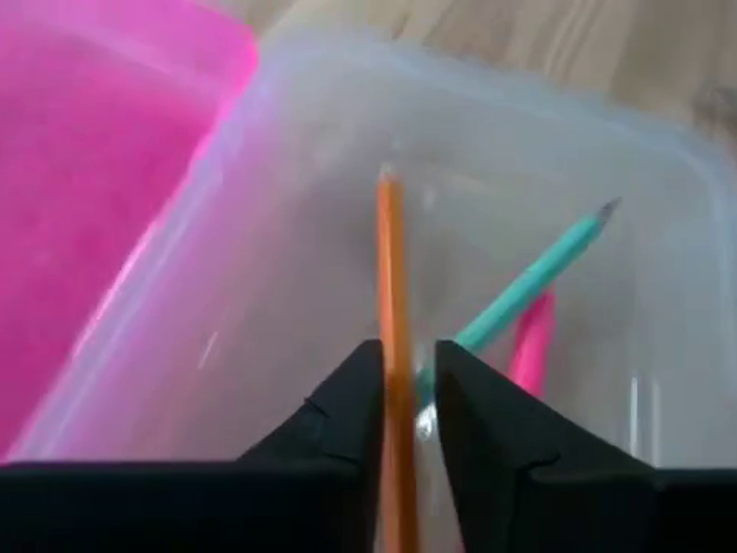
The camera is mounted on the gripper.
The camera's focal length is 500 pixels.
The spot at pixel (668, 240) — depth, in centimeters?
Around 16.3 centimetres
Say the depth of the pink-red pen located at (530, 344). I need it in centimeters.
Around 12.3 centimetres
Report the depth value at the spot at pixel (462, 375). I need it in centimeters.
Around 8.6 centimetres
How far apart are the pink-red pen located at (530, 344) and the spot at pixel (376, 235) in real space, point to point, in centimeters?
Around 5.4 centimetres
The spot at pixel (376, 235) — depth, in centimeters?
Around 14.8 centimetres
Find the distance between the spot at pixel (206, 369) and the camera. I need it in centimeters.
Around 12.4 centimetres
